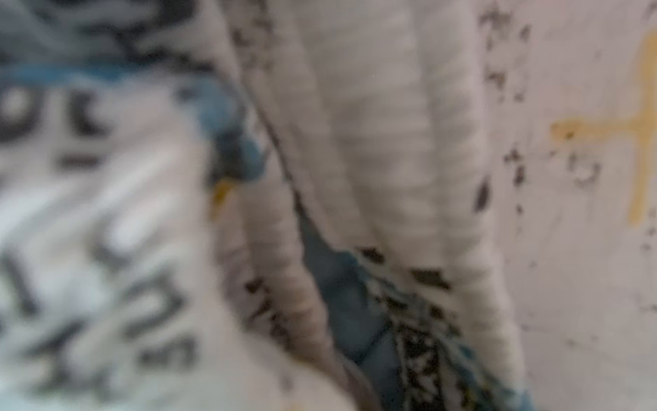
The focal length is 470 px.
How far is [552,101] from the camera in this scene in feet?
0.232

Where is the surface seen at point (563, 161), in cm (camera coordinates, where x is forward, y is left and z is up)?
(7.3, -3.7, 0.6)

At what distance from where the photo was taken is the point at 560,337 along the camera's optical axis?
0.274ft

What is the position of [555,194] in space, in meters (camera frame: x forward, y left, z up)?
(0.075, -0.037, 0.002)

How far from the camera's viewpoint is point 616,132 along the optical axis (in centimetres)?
7.0

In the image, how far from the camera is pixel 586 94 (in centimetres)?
6.9

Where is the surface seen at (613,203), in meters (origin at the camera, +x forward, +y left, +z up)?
(0.074, -0.046, 0.000)

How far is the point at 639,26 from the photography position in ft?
0.212

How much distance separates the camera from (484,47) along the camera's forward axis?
7.0 centimetres

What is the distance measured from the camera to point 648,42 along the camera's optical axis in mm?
65

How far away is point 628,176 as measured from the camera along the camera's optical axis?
7.2 cm

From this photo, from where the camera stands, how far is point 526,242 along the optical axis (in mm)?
79
